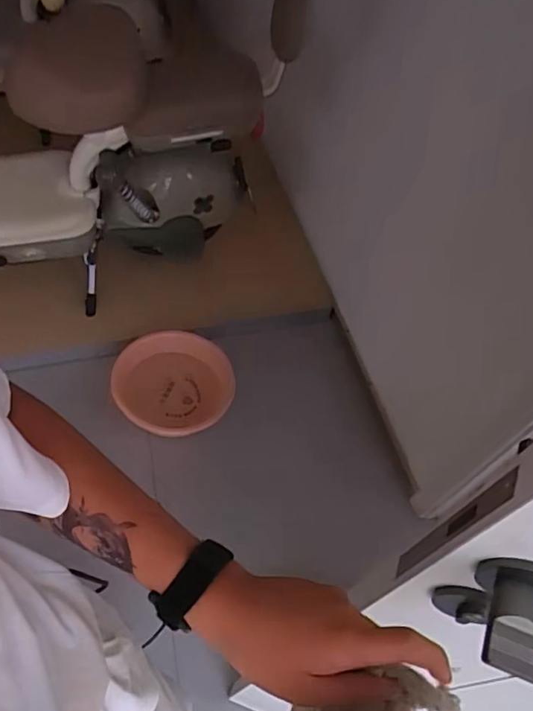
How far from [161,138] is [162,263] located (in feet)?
1.282

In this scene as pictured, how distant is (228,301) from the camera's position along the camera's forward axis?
1.941 meters

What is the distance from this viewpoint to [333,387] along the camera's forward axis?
79.79 inches

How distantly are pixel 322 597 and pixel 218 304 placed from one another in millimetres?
1619

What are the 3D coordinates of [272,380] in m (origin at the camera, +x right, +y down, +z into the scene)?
(0.007, 0.115, 2.039)

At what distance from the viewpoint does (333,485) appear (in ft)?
6.746

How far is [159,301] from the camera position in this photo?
1865 mm

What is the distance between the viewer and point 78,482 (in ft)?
1.200

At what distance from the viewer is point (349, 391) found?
202.2 cm

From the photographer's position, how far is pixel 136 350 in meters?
1.718

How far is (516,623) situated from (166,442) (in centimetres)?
186.4

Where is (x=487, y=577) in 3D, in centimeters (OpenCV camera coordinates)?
(14.1, 14.9, 38.0)

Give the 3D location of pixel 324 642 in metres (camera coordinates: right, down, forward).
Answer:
(0.034, 0.171, 0.320)

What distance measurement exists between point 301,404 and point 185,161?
33.52 inches

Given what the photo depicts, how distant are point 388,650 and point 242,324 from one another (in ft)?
5.518

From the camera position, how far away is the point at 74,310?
1810 mm

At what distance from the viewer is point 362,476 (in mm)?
2010
